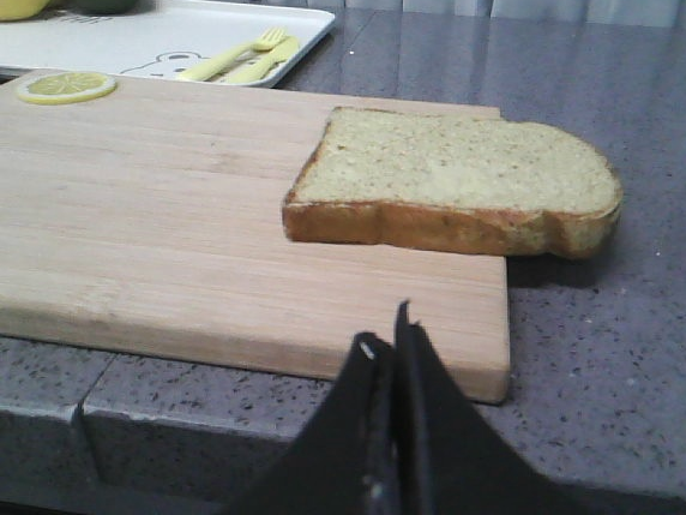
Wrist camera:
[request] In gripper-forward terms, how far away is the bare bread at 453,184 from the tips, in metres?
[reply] 0.147
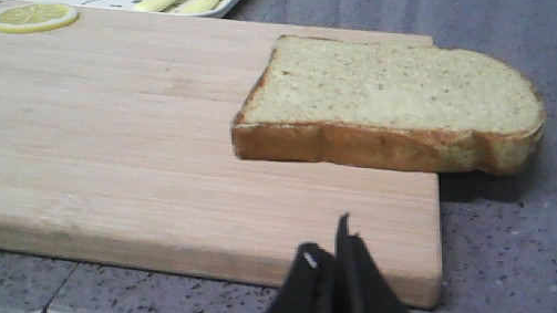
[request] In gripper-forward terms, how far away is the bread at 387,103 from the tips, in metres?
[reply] 0.151
